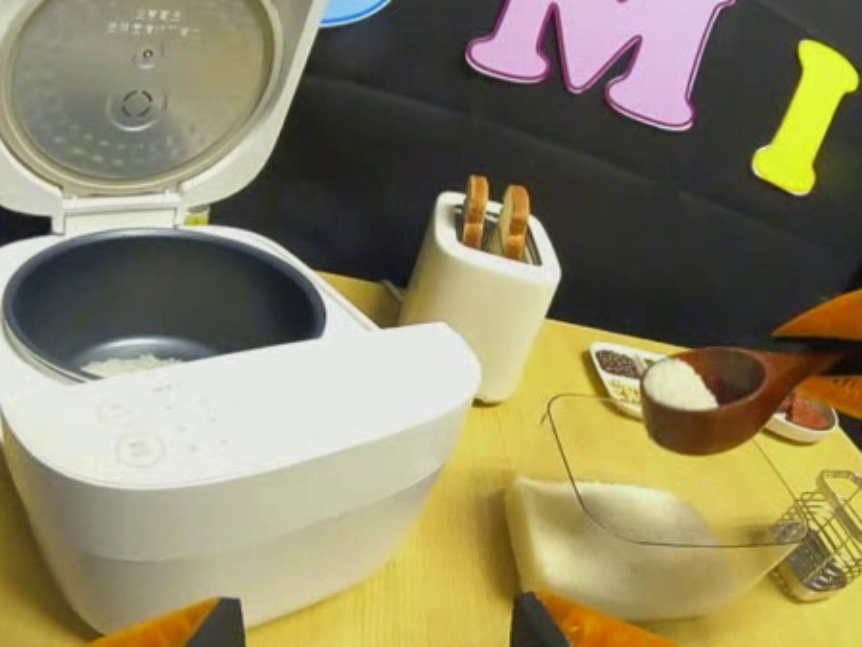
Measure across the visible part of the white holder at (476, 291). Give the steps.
True size ≈ 12.9 cm
Edge pixels: (412, 278), (543, 322)
Apparent size = √((543 − 412)² + (322 − 278)²) = 138 px
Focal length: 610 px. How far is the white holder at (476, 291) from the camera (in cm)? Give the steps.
Distance = focal length × true size / apparent size = 610 × 12.9 / 138 = 57.0 cm
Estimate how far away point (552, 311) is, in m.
0.90
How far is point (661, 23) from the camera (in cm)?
67.2
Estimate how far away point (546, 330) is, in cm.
79.4
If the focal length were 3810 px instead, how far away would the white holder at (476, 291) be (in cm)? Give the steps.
Distance = focal length × true size / apparent size = 3810 × 12.9 / 138 = 356.2 cm
